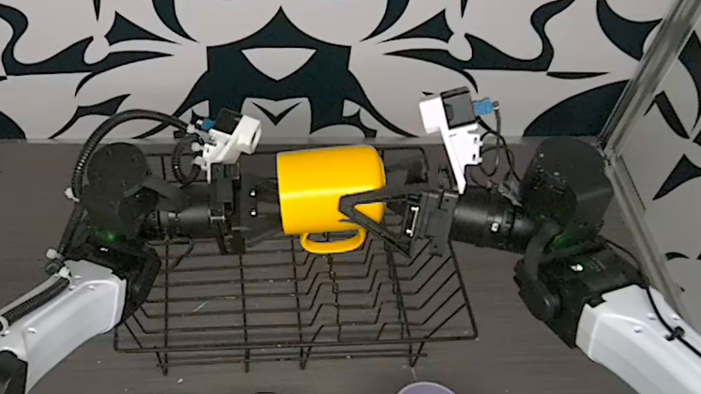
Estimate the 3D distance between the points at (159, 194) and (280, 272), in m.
0.434
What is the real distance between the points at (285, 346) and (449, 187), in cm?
41.1
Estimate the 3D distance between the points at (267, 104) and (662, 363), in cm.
81.0
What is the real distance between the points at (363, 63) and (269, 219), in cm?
54.2
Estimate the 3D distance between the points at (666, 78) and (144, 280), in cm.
93.3
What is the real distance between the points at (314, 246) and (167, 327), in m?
0.326
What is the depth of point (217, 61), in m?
1.155
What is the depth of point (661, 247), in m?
1.151
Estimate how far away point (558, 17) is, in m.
1.099
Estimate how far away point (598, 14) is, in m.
1.095
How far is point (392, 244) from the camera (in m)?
0.646
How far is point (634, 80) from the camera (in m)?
1.173
